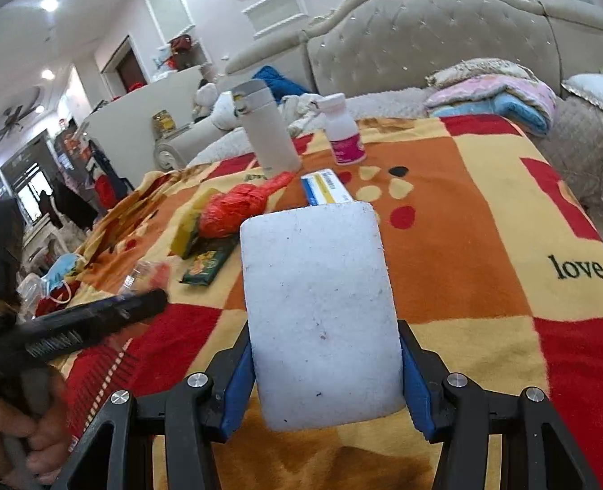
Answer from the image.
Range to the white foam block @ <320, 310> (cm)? ~9.8 centimeters
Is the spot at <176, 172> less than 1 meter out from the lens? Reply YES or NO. YES
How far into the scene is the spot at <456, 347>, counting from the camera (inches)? ~5.4 inches
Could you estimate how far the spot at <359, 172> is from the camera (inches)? ~14.3 inches
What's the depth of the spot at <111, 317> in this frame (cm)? ~13.2 centimeters
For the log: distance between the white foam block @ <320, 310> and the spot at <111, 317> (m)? ~0.127 meters
